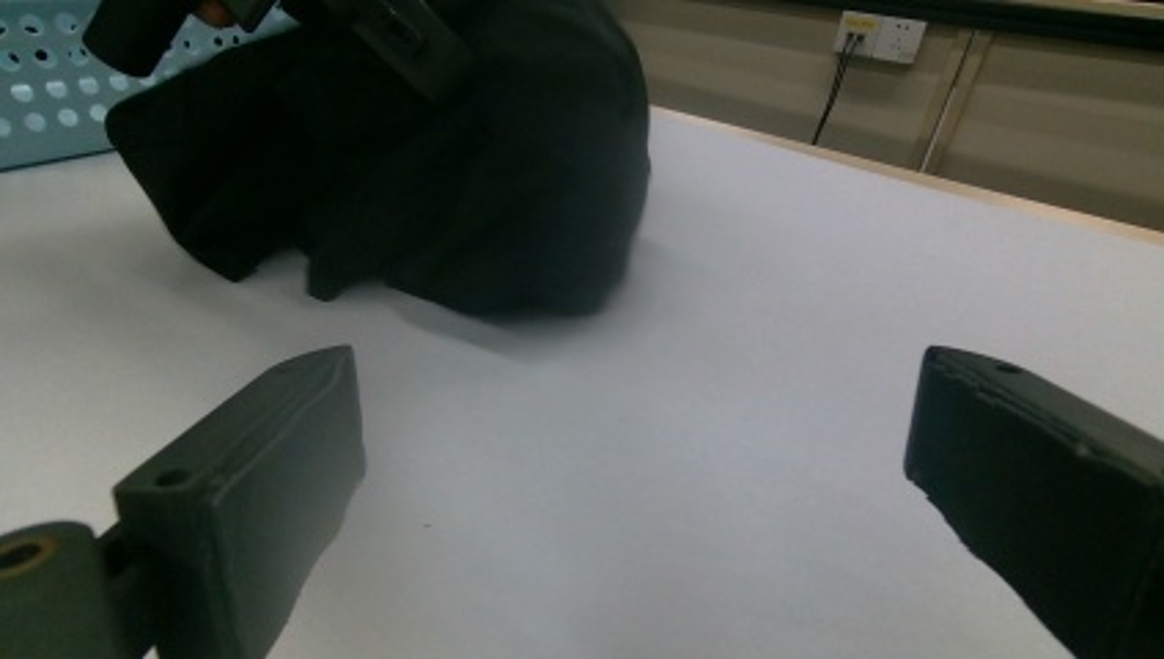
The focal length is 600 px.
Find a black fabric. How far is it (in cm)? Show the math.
Position in the image: (468, 199)
Edge pixels: (122, 156), (646, 156)
Span in the image = 646 - 122 = 524 px
Physical span ≈ 22.5 cm
Depth = focal length × physical span / span in the image = 600 × 22.5 / 524 = 25.8 cm
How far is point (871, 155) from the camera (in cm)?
137.6
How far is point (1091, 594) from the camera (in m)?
0.07
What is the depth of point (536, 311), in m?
0.25
